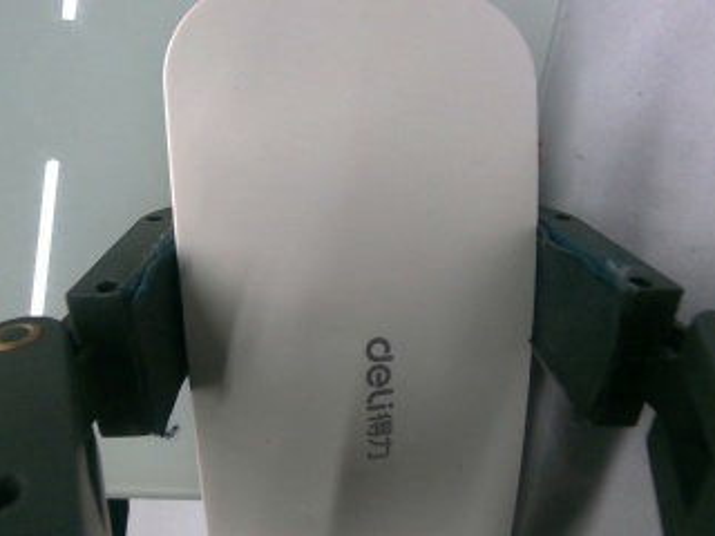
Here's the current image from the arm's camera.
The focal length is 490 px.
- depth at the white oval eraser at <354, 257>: 3.6 inches
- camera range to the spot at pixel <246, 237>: 3.5 inches
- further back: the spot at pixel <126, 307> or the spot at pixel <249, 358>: the spot at pixel <249, 358>
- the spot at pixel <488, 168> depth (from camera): 3.6 inches
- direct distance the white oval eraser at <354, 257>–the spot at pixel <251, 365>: 1.1 inches
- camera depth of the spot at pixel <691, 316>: 3.4 inches
